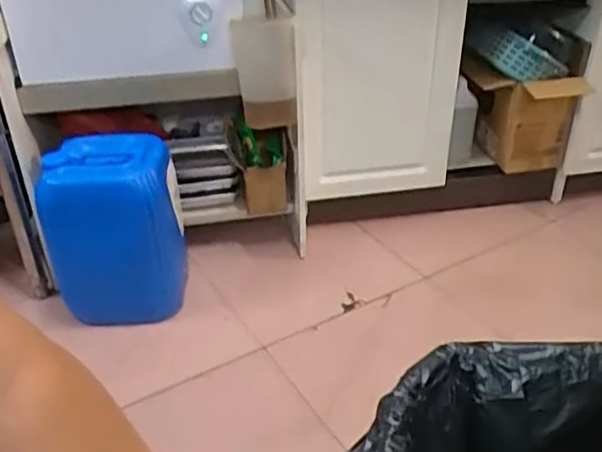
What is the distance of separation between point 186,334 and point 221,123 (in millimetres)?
627

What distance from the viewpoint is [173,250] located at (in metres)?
1.514

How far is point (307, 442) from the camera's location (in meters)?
1.303

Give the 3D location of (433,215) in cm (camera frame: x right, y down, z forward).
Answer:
(38.4, -3.1, 180.5)

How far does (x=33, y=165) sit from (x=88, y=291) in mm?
339

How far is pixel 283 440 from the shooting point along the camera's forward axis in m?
1.325

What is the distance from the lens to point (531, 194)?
196.3 centimetres

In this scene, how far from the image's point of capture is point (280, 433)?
1332 millimetres

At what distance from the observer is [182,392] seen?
1457 mm

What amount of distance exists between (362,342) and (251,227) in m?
0.556

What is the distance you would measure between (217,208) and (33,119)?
1.770ft

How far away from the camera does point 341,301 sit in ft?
5.135

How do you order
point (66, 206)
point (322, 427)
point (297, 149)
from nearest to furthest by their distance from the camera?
1. point (322, 427)
2. point (66, 206)
3. point (297, 149)

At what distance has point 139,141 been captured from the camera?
1479 millimetres

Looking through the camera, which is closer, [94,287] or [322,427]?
[322,427]

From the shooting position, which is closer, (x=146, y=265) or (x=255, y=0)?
(x=146, y=265)

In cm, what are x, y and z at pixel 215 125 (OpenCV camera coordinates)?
(-25.6, -30.2, 187.2)

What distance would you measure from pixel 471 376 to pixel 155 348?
1.118 meters

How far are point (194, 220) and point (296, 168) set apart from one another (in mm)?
364

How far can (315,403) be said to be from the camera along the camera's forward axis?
132.7 centimetres

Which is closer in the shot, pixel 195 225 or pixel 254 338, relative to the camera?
pixel 254 338

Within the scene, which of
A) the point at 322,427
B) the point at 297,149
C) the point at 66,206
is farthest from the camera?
the point at 297,149

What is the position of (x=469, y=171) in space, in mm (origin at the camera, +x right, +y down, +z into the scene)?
(496, -159, 1834)
